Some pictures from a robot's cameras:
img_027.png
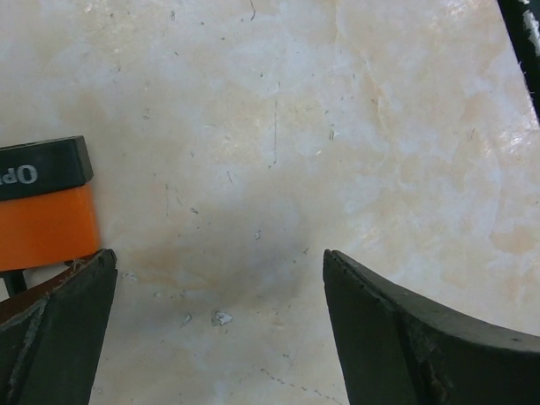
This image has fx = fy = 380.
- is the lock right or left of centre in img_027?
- left
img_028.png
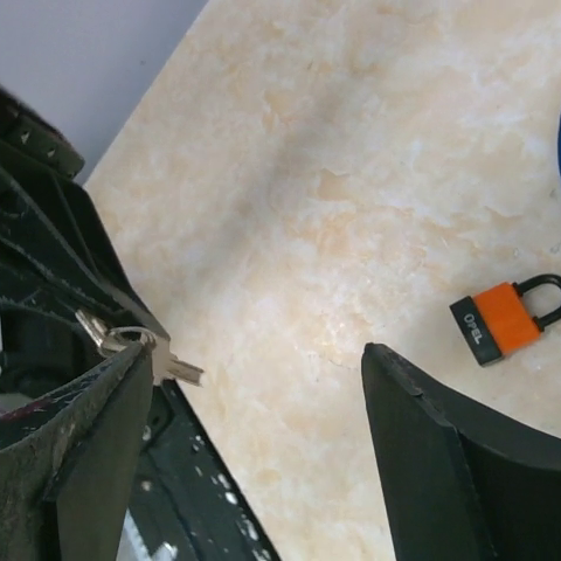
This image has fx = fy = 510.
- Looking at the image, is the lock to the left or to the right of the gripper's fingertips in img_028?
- right
